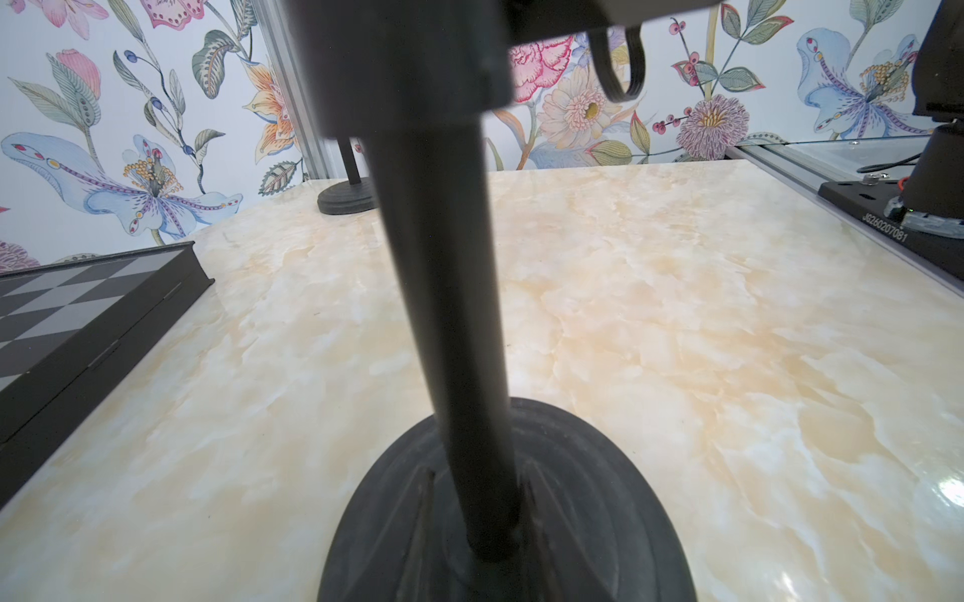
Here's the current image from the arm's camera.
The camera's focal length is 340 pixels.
1. Going 800 mm along the direction the fingers point: short of the black stand pole at (x=349, y=197) still? True or false?
False
2. Do you need to move left to be aligned with the black stand pole at (x=349, y=197)? True or false?
True
